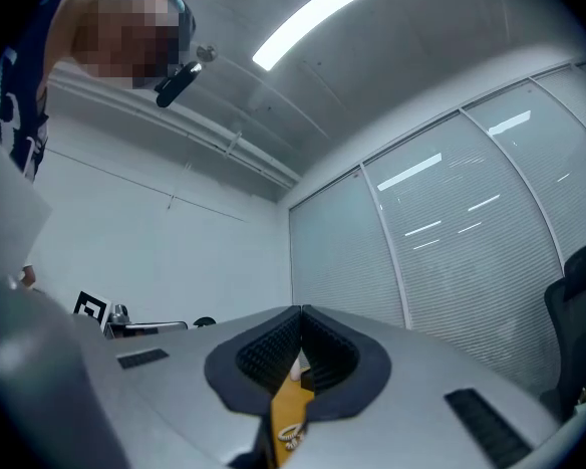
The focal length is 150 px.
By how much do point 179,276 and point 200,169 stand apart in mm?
1323

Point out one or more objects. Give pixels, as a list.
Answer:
- cord (292, 438)

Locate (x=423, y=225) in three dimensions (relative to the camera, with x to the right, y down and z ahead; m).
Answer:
(0.895, -0.060, 0.837)

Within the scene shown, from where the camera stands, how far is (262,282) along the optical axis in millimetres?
1701

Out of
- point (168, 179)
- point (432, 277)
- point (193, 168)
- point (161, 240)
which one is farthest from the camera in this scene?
point (193, 168)

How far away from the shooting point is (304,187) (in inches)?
76.83

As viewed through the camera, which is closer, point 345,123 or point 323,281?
point 323,281

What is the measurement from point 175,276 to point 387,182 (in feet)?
6.645

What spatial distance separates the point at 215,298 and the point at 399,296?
1.543m

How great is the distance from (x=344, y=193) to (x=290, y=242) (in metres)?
0.865

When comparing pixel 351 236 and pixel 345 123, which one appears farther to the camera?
pixel 345 123

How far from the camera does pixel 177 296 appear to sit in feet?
3.588

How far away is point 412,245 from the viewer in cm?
87.0

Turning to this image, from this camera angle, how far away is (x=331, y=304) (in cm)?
123.2

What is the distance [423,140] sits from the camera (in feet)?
2.957

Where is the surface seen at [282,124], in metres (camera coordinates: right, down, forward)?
(-0.187, -1.795, 2.144)

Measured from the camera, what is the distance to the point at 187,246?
131.2 cm

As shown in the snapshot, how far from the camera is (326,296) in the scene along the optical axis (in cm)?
129.5
